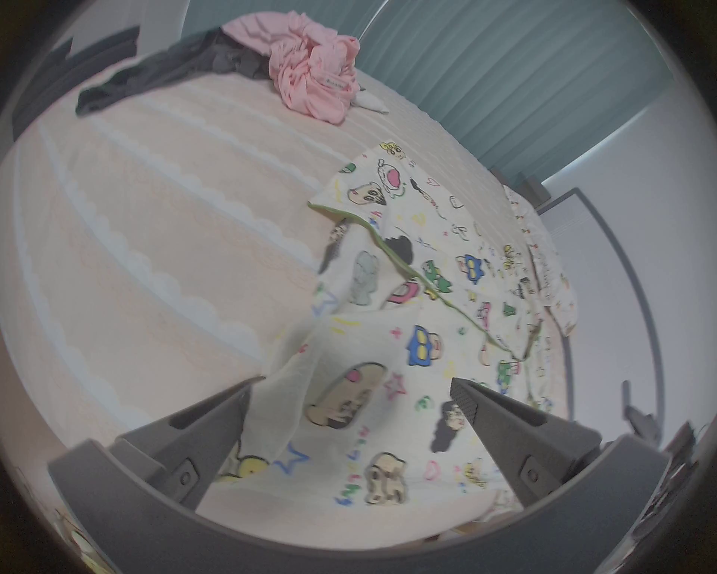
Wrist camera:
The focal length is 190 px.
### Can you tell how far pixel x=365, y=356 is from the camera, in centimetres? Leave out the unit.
11.3

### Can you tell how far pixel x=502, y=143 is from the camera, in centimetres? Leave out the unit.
98.9

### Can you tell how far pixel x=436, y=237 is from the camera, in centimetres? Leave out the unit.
24.4

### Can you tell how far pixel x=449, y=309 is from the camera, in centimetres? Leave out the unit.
20.0

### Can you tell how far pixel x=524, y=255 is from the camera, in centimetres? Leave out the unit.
54.8

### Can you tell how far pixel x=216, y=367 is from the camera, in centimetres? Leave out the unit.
9.1

